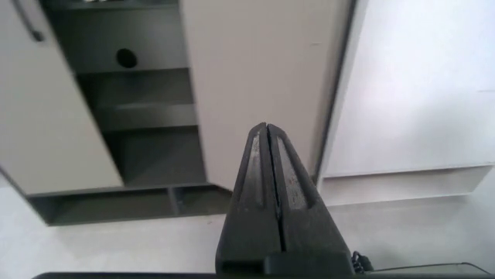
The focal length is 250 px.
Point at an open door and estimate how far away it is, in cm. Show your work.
Pixel: (255, 77)
Edges: (194, 94), (330, 94)
Span in the image = 330 − 194 = 136 px
Real span ≈ 21.2 cm
Distance from the camera = focal length × real span ÷ span in the image = 250 × 21.2 ÷ 136 = 39.0 cm
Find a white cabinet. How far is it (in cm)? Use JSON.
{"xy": [418, 77], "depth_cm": 39.9}
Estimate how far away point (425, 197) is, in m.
0.625
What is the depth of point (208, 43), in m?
0.340
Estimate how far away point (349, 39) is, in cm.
34.8
